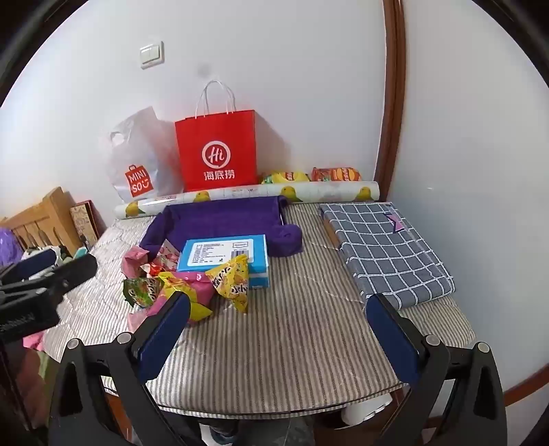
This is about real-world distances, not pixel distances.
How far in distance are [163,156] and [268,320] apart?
545mm

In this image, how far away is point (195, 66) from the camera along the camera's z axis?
45.8 centimetres

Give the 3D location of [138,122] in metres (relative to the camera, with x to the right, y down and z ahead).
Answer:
(-0.389, -0.307, 0.430)

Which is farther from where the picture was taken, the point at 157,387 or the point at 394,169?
the point at 394,169

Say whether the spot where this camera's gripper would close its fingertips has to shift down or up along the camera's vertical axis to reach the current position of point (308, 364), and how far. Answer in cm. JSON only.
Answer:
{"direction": "down", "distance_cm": 14.4}

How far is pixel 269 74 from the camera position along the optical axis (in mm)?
514

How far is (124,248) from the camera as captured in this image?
0.451 metres

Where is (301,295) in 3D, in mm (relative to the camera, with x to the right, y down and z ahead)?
(39, 106, 352)

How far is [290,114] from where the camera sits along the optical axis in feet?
1.986

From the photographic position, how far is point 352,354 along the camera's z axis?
0.840 feet

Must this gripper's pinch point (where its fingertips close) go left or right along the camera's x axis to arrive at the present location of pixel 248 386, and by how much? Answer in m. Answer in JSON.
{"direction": "left", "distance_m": 0.040}

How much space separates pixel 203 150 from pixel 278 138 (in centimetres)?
25.2

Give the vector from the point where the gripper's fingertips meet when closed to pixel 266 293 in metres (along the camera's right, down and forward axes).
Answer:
(-0.023, 0.067, 0.225)

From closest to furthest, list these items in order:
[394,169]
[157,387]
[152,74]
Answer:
[157,387] < [152,74] < [394,169]

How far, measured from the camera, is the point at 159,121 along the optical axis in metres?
0.549

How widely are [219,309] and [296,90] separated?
2.098 feet

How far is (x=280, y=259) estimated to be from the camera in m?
0.427

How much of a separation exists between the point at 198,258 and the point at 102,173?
70.5 cm

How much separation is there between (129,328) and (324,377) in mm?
307

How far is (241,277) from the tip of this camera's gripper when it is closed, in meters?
0.185

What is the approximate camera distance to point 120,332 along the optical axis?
0.261 metres

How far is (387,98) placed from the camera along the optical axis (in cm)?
55.3

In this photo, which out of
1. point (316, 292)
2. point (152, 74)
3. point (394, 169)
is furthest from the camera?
point (394, 169)

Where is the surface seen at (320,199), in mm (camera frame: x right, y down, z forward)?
(124, -100, 614)

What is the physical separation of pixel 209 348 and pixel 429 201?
66.5 cm

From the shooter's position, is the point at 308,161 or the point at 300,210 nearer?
the point at 300,210

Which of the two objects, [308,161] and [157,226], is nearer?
[157,226]
